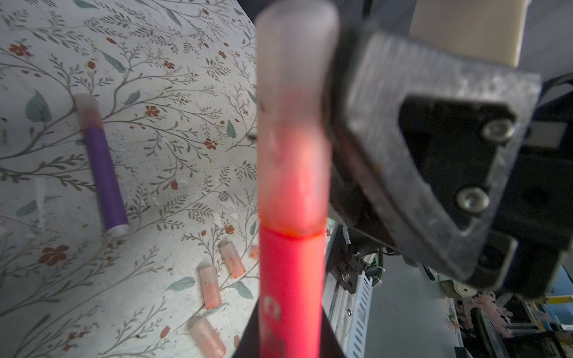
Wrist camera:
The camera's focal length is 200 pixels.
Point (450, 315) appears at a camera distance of 621 mm.
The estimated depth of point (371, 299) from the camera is 386 mm.
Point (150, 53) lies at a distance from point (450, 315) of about 954 mm.
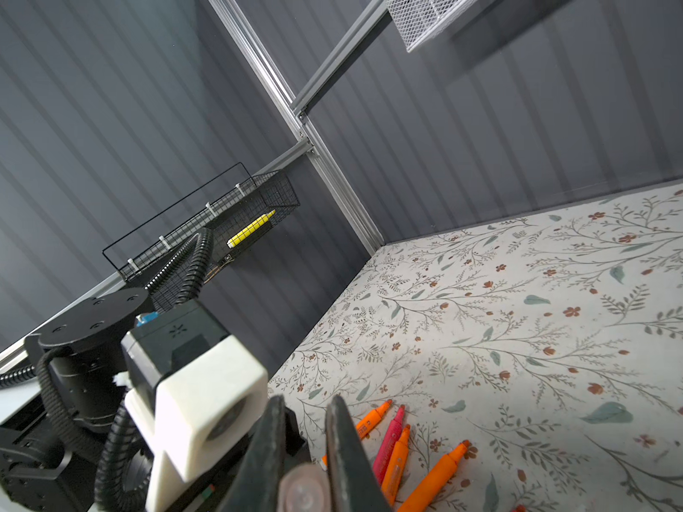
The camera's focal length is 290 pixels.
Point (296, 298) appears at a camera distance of 771 mm.
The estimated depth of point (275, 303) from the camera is 735 mm.
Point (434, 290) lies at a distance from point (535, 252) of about 166 mm.
